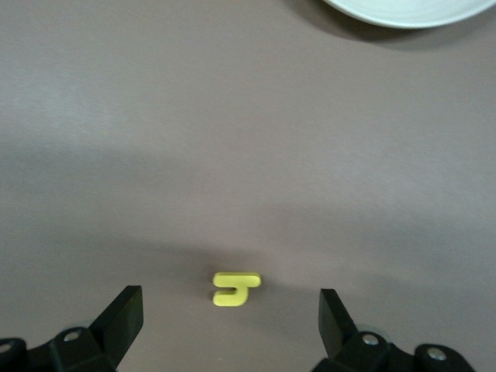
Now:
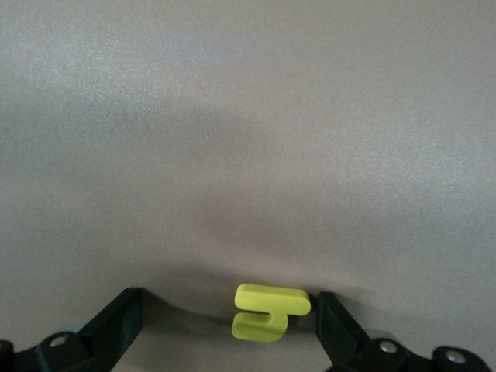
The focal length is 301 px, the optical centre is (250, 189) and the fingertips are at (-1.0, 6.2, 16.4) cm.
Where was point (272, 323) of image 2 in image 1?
[239, 293]
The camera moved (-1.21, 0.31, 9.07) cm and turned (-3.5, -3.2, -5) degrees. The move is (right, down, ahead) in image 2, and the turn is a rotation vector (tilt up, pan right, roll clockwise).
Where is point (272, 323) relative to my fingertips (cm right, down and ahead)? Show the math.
In image 1: (239, 293)
Lens distortion: small
With the camera's turn undone = (239, 293) rotated by (3.5, 3.2, 5) degrees = (248, 272)
Disparity in y = 272 - 323 = -51 px
Pixels from centre = 272 - 189 = 83 px
Depth = (focal length · move down - pixels from centre · move ahead) / disparity = (301 · 0.31 - 83 · 9.07) / (-51) = (93.31 - 752.81) / (-51) = -659.5 / (-51) = 12.9 cm
Right of the camera = (x - centre x) · depth / focal length = (272 - 250) · 12.9 / 301 = 0.9 cm
Down from the camera = (y - centre y) · depth / focal length = (323 - 189) · 12.9 / 301 = 5.7 cm
From the fingertips = (right, down, depth) - fingertips = (0.9, 5.7, 12.9) - (-1.0, 6.2, 16.4) = (1.9, -0.5, -3.5) cm
Between the fingers? maybe
